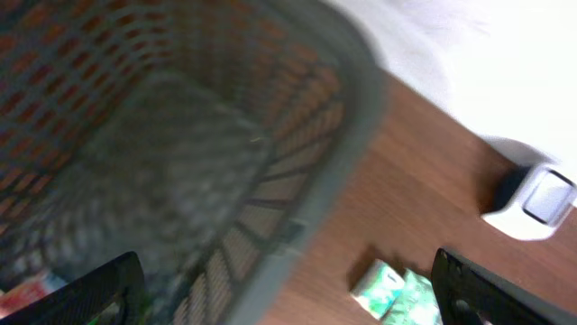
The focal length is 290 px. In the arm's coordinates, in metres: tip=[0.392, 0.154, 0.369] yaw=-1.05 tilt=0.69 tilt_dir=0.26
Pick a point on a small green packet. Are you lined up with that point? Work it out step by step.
Small green packet: pixel (377, 290)
Going straight down, the gripper lands at: (248, 239)
Error right in the image ≈ 0.214 m
Error up in the image ≈ -0.086 m
Image right, in the arm's axes = (cos(yaw), sin(yaw)) = (cos(-1.05), sin(-1.05)) = (0.498, -0.867)
Image up, in the arm's axes = (-sin(yaw), cos(yaw)) = (0.867, 0.498)
Move = error right × image right + error up × image up = 0.214 × (0.498, -0.867) + (-0.086) × (0.867, 0.498) = (0.032, -0.228) m
Target = tip + move = (0.392, 0.154) + (0.032, -0.228) = (0.424, -0.074) m
Distance to move = √(0.032² + (-0.228)²) = 0.230 m
Lined up (within 0.02 m)? 0.230 ≥ 0.02, so no
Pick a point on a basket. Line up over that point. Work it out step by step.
Basket: pixel (191, 107)
Going straight down, the gripper lands at: (248, 239)
Error right in the image ≈ -0.079 m
Error up in the image ≈ 0.182 m
Image right, in the arm's axes = (cos(yaw), sin(yaw)) = (cos(-1.05), sin(-1.05)) = (0.498, -0.867)
Image up, in the arm's axes = (-sin(yaw), cos(yaw)) = (0.867, 0.498)
Move = error right × image right + error up × image up = -0.079 × (0.498, -0.867) + 0.182 × (0.867, 0.498) = (0.118, 0.159) m
Target = tip + move = (0.392, 0.154) + (0.118, 0.159) = (0.510, 0.313) m
Distance to move = √(0.118² + 0.159²) = 0.198 m
Lined up before the move (within 0.02 m)? 0.198 ≥ 0.02, so no
